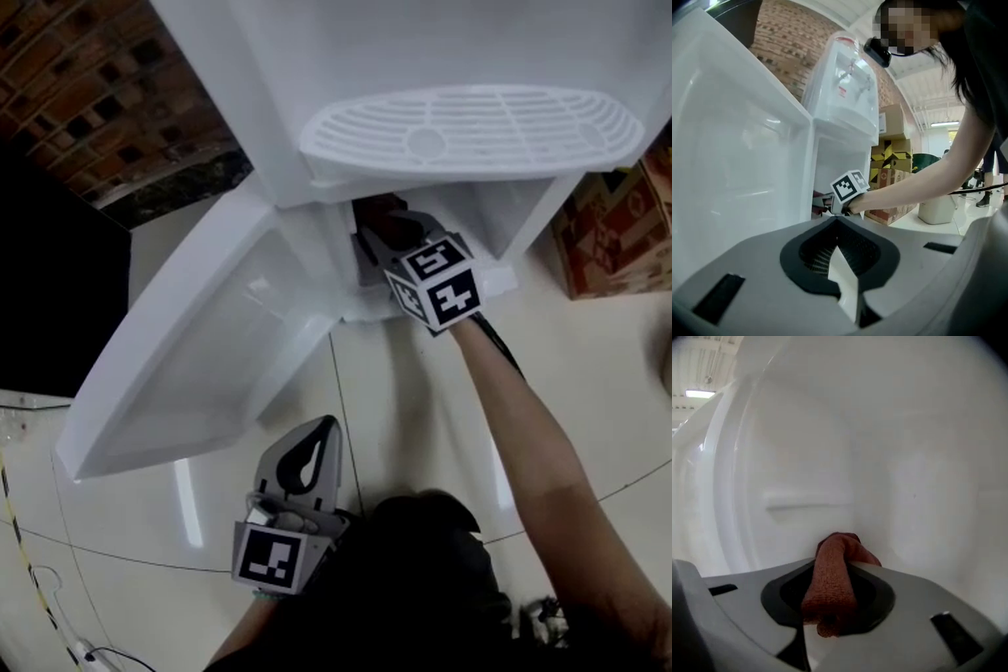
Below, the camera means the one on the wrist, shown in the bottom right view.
Is the cabinet at pixel column 915, row 467 farther from the camera than the surface at column 804, row 566, or is it the other way around?
Answer:
the cabinet at pixel column 915, row 467
Where along the depth axis is the surface at column 910, row 510, counting from the camera? [mm]
Answer:
129 mm
How far from the camera would you say the surface at column 910, row 494 is? [mm]
Answer:
128 mm
Looking at this photo, what's the depth of the surface at column 906, row 571? [mm]
Answer:
131 mm
Let me know whether the surface at column 905, row 566 is farther from the camera than 300 mm. Answer yes or no.
Answer:
no
